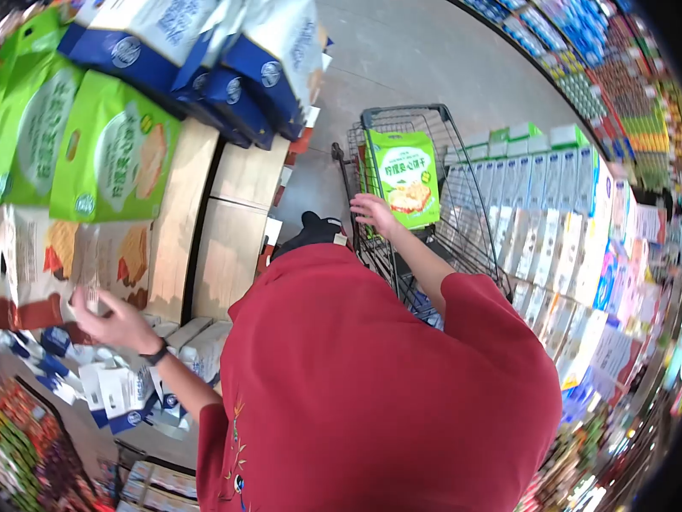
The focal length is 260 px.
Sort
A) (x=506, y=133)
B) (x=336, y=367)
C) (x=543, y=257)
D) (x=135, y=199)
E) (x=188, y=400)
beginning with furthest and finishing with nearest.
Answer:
1. (x=506, y=133)
2. (x=543, y=257)
3. (x=135, y=199)
4. (x=188, y=400)
5. (x=336, y=367)

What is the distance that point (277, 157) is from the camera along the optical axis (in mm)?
767

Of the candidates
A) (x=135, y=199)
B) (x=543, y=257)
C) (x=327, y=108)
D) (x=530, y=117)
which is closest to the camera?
(x=135, y=199)

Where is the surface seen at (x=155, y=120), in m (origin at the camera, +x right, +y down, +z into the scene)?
(-0.411, -0.310, 0.428)

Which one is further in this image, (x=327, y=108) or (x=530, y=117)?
(x=530, y=117)

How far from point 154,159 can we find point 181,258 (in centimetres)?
28.5

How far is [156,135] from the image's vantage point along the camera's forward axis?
1.493ft

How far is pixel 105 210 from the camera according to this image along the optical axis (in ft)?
1.180

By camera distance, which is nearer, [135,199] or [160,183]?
[135,199]

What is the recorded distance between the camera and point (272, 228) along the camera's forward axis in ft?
2.700

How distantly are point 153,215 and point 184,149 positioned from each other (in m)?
0.202

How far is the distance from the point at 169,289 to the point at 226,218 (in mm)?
288

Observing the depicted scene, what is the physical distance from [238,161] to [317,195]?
86.0 cm

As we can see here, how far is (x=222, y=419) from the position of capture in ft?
1.137

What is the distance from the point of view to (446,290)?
1.235 ft

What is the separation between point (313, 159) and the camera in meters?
1.560

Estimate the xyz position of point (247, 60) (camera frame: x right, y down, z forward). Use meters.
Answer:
(-0.153, -0.343, 0.345)

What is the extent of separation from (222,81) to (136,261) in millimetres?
503

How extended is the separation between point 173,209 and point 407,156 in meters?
0.789

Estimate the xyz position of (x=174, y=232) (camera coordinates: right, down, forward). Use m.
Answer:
(-0.451, -0.064, 0.615)

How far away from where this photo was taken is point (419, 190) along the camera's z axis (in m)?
0.937

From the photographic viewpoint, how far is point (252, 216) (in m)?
0.784

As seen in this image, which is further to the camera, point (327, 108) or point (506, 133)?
point (327, 108)
